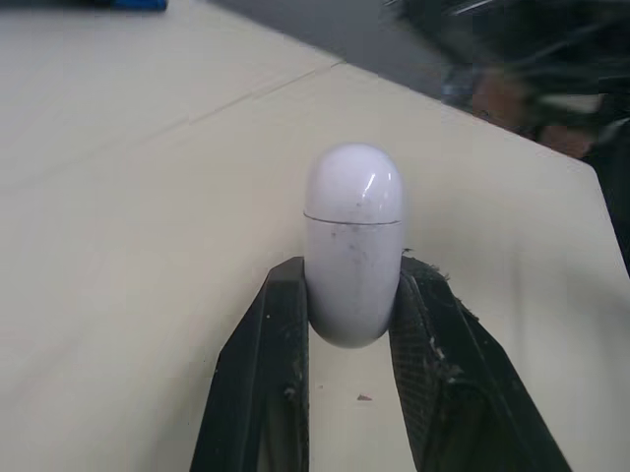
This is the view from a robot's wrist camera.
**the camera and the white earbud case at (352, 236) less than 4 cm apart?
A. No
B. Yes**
A

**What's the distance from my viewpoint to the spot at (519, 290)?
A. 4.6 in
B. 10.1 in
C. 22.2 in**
B

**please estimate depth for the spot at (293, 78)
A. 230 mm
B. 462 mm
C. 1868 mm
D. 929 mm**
B

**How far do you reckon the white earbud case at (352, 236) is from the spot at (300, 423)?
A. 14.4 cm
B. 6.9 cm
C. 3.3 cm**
C

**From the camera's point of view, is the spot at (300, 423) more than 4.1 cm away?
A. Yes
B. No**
A

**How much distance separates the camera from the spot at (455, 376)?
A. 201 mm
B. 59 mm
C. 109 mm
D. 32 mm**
B

